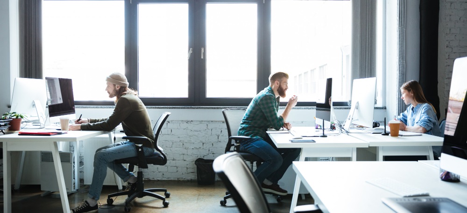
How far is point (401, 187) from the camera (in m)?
1.33
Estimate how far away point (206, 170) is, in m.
4.11
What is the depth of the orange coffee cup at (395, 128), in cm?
295.9
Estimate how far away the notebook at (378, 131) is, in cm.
338.9
